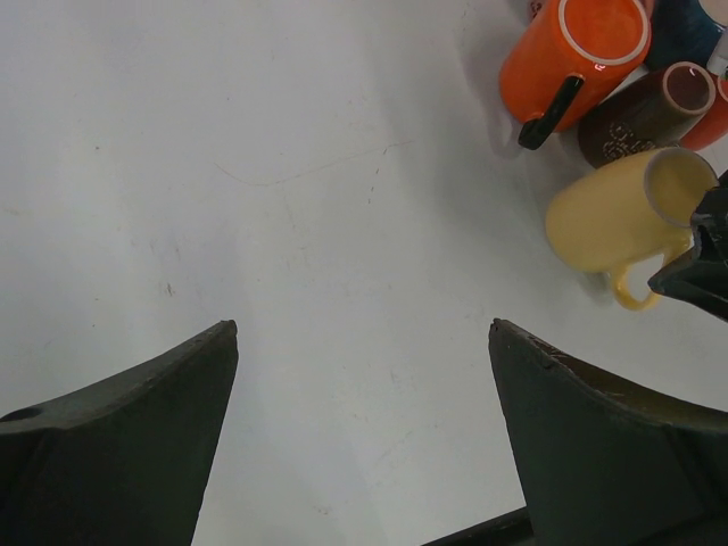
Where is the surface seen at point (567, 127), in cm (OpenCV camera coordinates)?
(17.9, -13.4, 39.7)

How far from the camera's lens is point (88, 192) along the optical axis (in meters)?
0.343

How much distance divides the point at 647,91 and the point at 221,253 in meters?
0.344

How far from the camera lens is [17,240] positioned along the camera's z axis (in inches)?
13.06

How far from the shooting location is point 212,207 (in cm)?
35.2

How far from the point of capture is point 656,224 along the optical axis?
284 mm

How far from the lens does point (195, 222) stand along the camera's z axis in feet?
1.143

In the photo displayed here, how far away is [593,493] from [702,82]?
0.360 metres

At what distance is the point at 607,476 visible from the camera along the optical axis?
7.7cm

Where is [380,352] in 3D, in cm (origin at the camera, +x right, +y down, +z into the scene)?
(1.0, 5.9, 35.0)

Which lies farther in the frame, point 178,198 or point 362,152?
point 362,152

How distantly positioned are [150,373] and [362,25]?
15.04 inches

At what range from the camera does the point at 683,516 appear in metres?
0.062

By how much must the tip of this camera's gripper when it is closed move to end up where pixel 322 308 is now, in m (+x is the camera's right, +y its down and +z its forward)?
(-0.034, 0.008, 0.200)

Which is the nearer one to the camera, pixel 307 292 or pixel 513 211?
pixel 307 292

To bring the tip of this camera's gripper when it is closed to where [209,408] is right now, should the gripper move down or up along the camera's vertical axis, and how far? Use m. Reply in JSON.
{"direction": "down", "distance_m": 0.019}

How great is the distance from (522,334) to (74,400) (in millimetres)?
107

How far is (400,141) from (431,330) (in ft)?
0.528

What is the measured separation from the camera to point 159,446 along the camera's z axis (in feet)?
0.309

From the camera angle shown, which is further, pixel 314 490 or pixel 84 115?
pixel 84 115

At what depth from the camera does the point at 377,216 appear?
36.5 centimetres

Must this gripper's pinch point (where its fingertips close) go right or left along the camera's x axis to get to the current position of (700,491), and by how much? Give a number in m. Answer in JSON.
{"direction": "right", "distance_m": 0.046}

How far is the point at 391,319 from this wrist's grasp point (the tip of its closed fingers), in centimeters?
20.7

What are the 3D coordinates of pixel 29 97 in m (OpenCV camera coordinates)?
(-0.268, -0.142, 0.348)

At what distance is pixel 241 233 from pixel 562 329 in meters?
0.274
